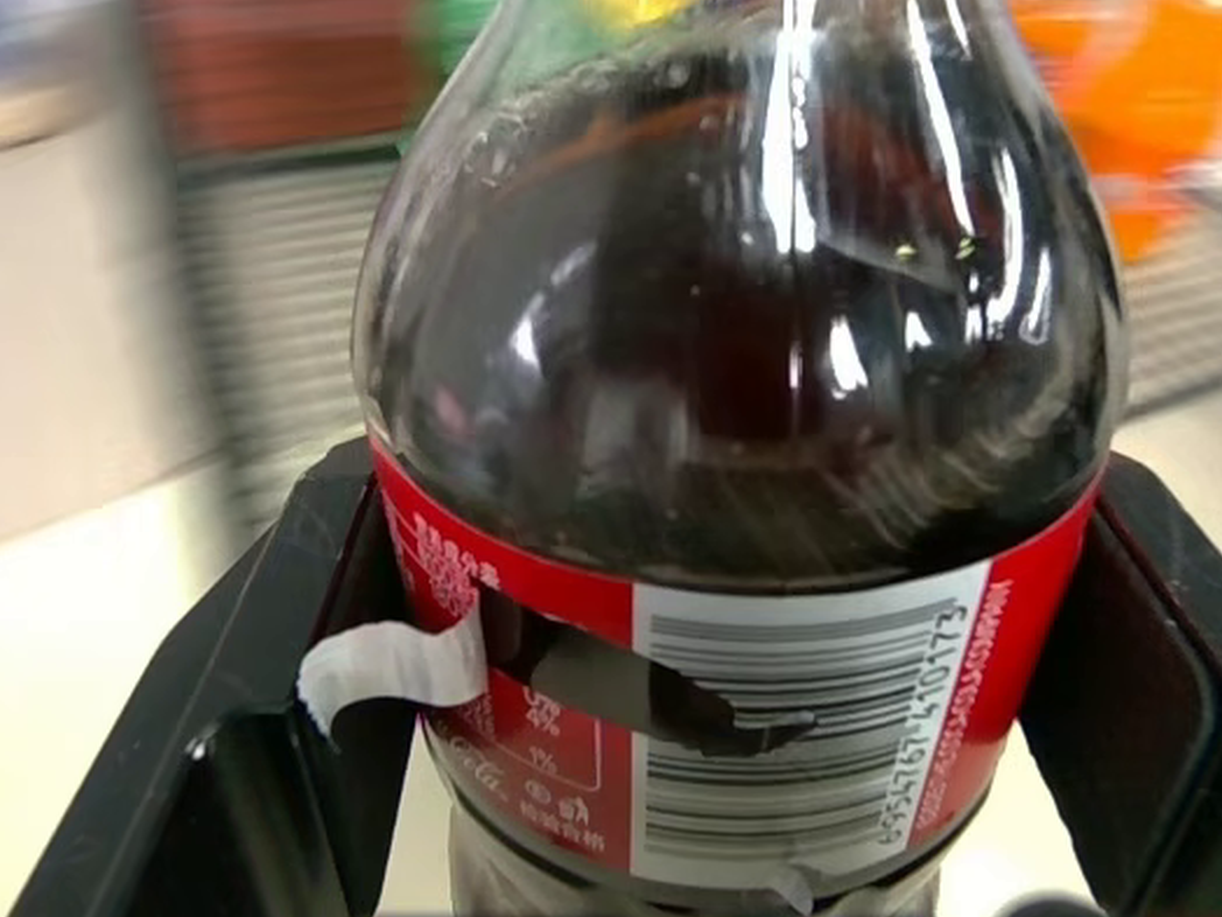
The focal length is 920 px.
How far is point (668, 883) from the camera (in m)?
0.07
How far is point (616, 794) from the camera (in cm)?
6.6
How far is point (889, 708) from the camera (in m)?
0.06
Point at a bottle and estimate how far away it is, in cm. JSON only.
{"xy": [747, 642], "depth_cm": 5.8}
